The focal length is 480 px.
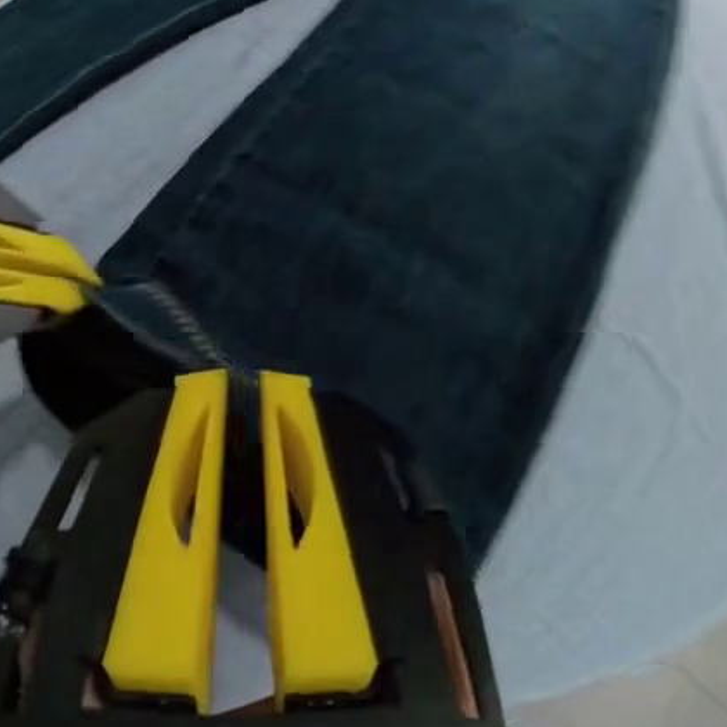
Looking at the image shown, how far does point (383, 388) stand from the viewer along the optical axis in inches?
9.77

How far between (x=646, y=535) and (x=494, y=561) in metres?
0.095

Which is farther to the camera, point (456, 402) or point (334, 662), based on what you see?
point (456, 402)

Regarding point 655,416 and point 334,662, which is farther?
point 655,416

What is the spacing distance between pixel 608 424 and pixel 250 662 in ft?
0.755

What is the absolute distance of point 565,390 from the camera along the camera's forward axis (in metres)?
0.262

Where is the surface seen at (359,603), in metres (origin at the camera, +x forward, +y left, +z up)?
(0.068, -0.001, -0.036)

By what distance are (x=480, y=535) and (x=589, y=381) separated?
10.7 centimetres

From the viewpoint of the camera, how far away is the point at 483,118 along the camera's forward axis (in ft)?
1.028

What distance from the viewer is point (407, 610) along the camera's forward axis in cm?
6.8

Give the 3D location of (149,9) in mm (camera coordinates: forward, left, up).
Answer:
(339, 169, 327)

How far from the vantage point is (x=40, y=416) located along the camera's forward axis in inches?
9.02

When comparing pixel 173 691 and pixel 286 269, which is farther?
pixel 286 269

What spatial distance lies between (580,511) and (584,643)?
0.232 ft

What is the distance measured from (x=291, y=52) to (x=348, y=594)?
375mm

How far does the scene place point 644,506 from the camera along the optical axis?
0.810 ft

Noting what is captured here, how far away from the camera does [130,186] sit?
0.281 metres

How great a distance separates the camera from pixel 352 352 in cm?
25.3

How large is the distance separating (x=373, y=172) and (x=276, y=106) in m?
0.085

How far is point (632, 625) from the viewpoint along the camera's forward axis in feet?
0.744

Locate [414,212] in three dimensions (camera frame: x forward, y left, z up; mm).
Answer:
(283, -33, 90)
